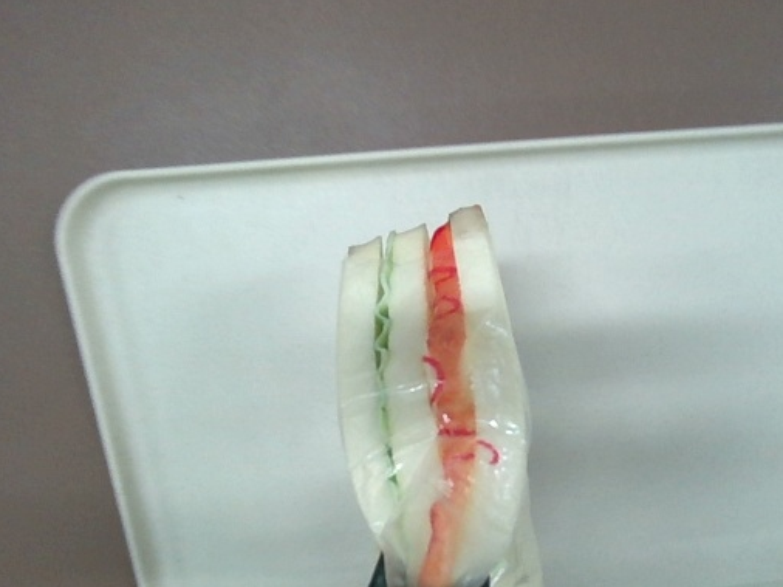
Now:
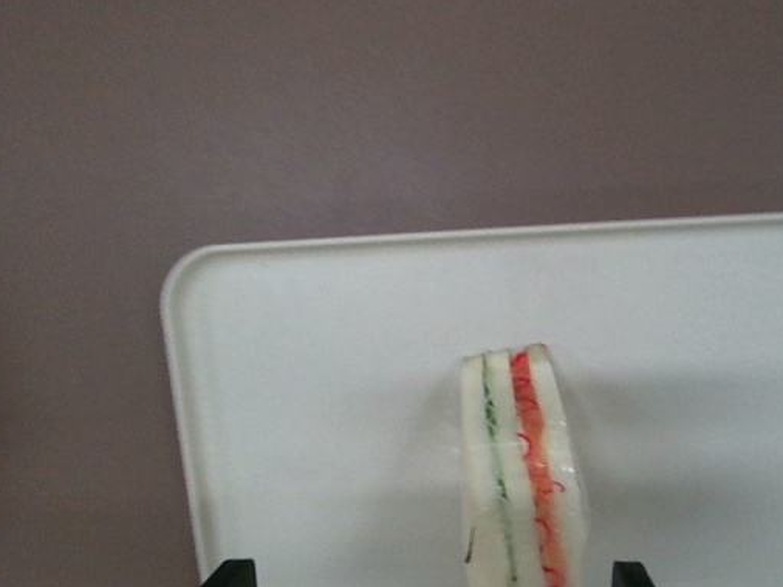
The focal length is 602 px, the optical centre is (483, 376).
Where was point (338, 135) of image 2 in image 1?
[259, 35]
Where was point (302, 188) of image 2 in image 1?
[220, 101]
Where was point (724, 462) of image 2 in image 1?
[714, 409]
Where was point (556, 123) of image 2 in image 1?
[520, 18]
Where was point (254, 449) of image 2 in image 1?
[184, 413]
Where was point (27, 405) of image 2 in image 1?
out of view
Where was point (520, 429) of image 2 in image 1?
moved
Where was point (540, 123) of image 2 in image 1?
[501, 18]
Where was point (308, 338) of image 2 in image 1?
[239, 282]
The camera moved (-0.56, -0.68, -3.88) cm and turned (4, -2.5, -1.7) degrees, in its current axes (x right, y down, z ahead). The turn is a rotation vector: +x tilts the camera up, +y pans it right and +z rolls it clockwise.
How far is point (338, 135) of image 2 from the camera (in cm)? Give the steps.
In image 1: (259, 35)
Lens distortion: small
With the camera's turn undone = (259, 35) rotated by (-4, 2.5, 1.7) degrees = (305, 87)
Shift in y = 87 - 135 = -48 px
Pixels from centre = 87 - 376 = -289 px
Depth = (focal length * move down - pixels from centre * move ahead) / shift = (602 * (-0.68) - (-289) * (-3.88)) / (-48) = (-409.36 - 1121.32) / (-48) = -1530.68 / (-48) = 31.9 cm
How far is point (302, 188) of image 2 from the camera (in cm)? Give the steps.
In image 1: (220, 101)
Lens distortion: small
With the camera's turn undone = (220, 101) rotated by (-4, 2.5, 1.7) degrees = (265, 148)
Shift in y = 148 - 188 = -40 px
Pixels from centre = 148 - 376 = -228 px
Depth = (focal length * move down - pixels from centre * move ahead) / shift = (602 * (-0.68) - (-228) * (-3.88)) / (-40) = (-409.36 - 884.64) / (-40) = -1294 / (-40) = 32.4 cm
